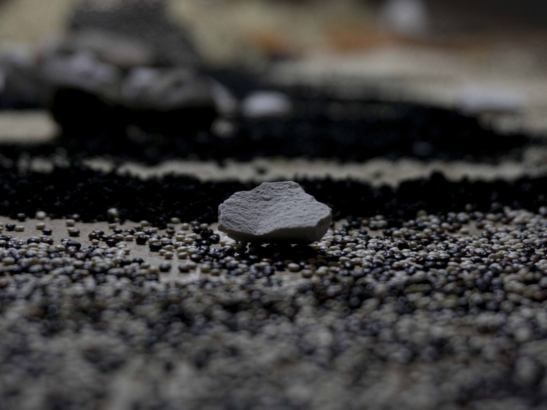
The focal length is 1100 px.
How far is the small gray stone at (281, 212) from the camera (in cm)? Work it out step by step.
Opposite edges: (218, 210), (331, 213)
Actual size: about 2.2 cm
Size in the image = sqrt((331 - 218)^2 + (213 - 210)^2) = 113 px
Distance = focal length * actual size / size in the image = 1100 * 2.2 / 113 = 21.4 cm
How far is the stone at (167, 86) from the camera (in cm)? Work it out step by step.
Opposite edges: (121, 87), (212, 91)
Actual size: about 3.1 cm
Size in the image = sqrt((212 - 121)^2 + (91 - 87)^2) = 91 px
Distance = focal length * actual size / size in the image = 1100 * 3.1 / 91 = 37.5 cm
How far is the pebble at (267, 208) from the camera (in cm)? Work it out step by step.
Opposite edges: (218, 212), (331, 212)
Actual size: about 2.2 cm
Size in the image = 331 - 218 = 113 px
Distance = focal length * actual size / size in the image = 1100 * 2.2 / 113 = 21.4 cm
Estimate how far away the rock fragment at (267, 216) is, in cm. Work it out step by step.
Opposite edges: (218, 213), (331, 213)
Actual size: about 2.2 cm
Size in the image = 331 - 218 = 113 px
Distance = focal length * actual size / size in the image = 1100 * 2.2 / 113 = 21.4 cm
